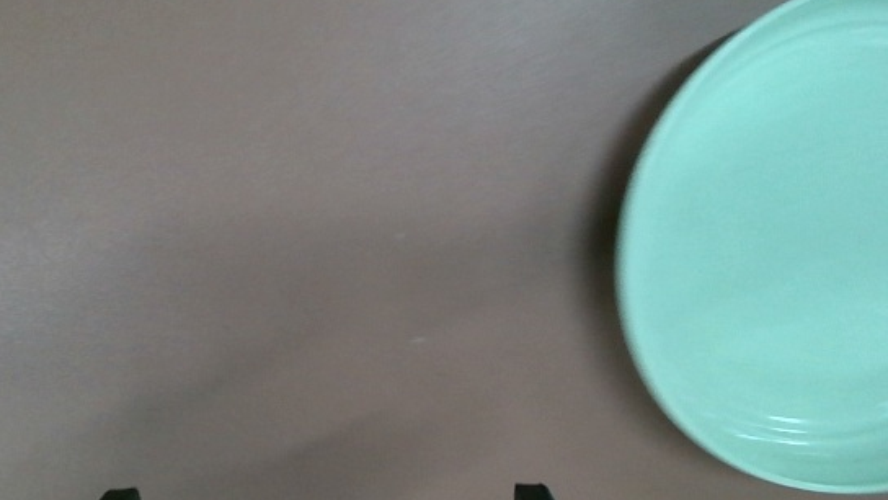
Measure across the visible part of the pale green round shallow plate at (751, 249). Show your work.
Actual size ~ 17.1 cm
Edge pixels: (752, 25), (752, 473)
Size in pixels = 473 - 25 = 448 px
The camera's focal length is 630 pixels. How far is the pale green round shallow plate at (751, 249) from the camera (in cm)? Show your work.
Depth = focal length * actual size / size in pixels = 630 * 17.1 / 448 = 24.0 cm
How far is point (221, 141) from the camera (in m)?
0.257
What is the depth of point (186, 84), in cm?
25.3
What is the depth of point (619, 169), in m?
0.257
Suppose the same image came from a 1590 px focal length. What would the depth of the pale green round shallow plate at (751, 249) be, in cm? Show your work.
Depth = focal length * actual size / size in pixels = 1590 * 17.1 / 448 = 60.7 cm
